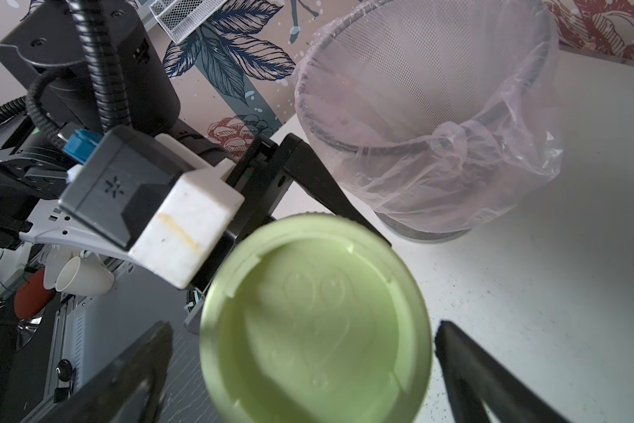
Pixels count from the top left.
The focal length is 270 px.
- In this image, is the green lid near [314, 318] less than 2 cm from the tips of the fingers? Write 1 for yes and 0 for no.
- 1
